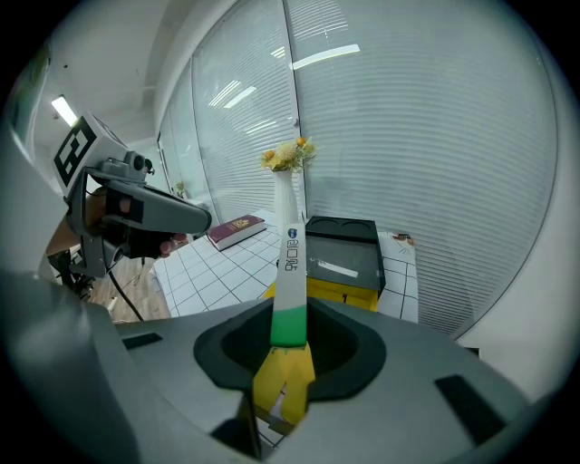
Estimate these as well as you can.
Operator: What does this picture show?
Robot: A wide-angle gripper camera view shows a white and green item in front of a table with a white grid-patterned top, with a flower-filled white vase, a dark red book and a black and yellow container nearby.
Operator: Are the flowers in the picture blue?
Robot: No, they are mostly yellow.
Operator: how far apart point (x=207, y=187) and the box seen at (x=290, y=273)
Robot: 149.8 cm
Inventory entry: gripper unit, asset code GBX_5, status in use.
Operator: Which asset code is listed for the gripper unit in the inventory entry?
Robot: The asset code listed is GBX_5.
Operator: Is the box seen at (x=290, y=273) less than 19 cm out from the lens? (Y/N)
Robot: Y
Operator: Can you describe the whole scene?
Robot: A fisheye view from a gripper looks across a table with a white tiled pattern, where a dark red book, a black and yellow container and yellow flowers in a white vase can be seen. A long white item with a green end is in front of the camera, and a hand holds another gripper-like device with a black and white marker on the left. Behind the table are glass panels with closed blinds.
